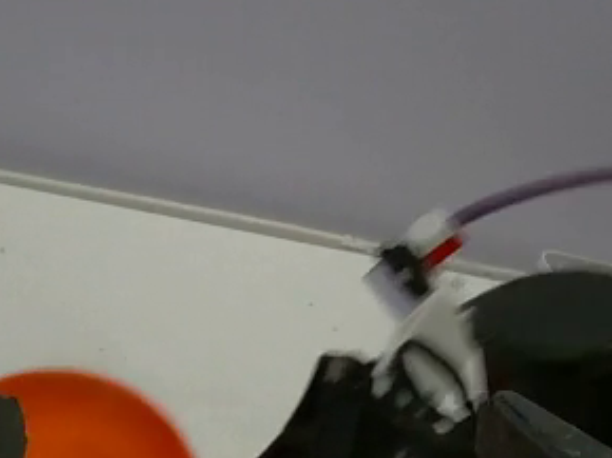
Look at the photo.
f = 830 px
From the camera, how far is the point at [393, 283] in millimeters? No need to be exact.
358
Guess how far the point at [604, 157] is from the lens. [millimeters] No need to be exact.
864
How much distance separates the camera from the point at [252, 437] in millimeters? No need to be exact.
579
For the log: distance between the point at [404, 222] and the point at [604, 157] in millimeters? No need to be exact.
214
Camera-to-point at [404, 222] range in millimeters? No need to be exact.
871
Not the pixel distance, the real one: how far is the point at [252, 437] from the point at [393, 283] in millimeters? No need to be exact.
265
